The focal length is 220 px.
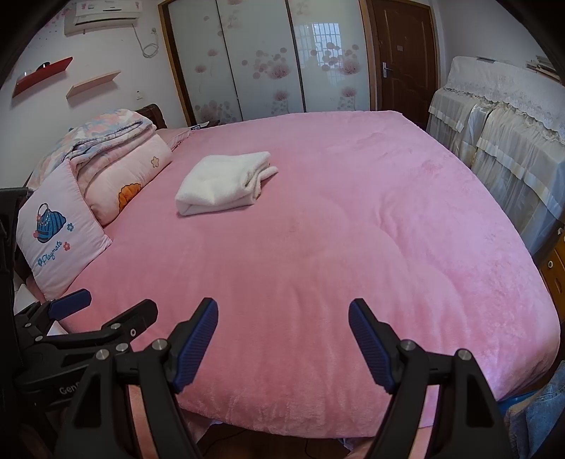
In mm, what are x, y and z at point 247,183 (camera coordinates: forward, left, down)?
(587, 101, -168)

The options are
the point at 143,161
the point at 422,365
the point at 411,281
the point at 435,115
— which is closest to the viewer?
the point at 422,365

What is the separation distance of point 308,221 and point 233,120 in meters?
2.236

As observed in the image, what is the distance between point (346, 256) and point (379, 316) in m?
0.142

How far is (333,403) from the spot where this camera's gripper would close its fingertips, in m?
0.228

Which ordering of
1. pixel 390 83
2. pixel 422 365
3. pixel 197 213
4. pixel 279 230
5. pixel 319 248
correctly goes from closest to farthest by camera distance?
pixel 422 365, pixel 319 248, pixel 279 230, pixel 197 213, pixel 390 83

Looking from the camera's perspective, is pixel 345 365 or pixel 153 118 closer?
pixel 345 365

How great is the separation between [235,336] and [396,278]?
0.996 feet

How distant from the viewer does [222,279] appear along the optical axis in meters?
0.424

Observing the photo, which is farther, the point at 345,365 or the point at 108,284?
the point at 108,284

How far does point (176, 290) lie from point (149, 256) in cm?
18.3

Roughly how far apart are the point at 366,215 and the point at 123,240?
2.511ft

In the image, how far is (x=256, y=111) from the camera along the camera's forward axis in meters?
2.057

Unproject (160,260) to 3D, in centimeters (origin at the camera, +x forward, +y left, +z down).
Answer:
(49.4, 31.8, 4.5)

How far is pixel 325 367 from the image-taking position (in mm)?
276

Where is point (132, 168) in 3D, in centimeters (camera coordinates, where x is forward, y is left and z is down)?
(80.6, 71.8, -35.5)

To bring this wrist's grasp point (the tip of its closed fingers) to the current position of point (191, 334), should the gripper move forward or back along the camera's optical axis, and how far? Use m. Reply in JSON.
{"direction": "back", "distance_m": 0.044}

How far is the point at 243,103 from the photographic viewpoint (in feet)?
6.552

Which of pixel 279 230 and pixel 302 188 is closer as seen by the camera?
pixel 279 230

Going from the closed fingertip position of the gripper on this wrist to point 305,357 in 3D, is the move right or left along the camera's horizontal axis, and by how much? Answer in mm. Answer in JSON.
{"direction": "right", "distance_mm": 33}

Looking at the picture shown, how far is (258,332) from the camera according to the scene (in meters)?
0.332

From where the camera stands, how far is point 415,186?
1.782 ft

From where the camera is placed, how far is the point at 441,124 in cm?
128.5

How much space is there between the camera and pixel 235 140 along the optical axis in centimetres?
116.1

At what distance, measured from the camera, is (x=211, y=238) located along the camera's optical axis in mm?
523

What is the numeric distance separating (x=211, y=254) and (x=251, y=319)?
0.663 feet

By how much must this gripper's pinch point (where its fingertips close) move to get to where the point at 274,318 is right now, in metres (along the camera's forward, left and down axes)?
(0.217, 0.016, 0.091)
